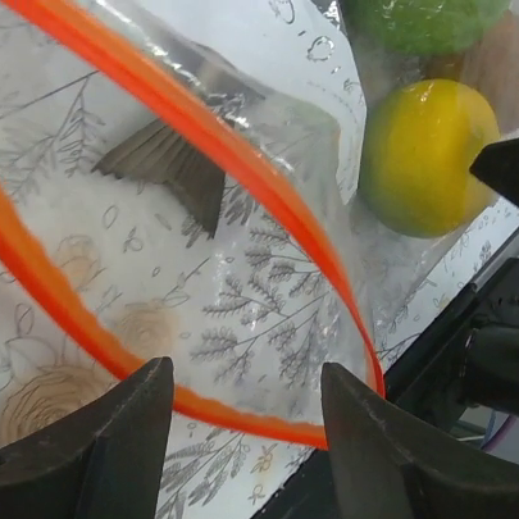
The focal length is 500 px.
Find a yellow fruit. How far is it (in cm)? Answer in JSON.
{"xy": [427, 133], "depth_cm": 22.2}
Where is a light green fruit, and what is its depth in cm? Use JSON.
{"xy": [411, 26], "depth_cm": 21.1}
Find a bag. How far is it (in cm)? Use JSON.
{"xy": [39, 259], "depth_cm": 16.2}
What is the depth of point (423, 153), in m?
0.222
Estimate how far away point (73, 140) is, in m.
0.164
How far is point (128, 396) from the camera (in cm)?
11.0
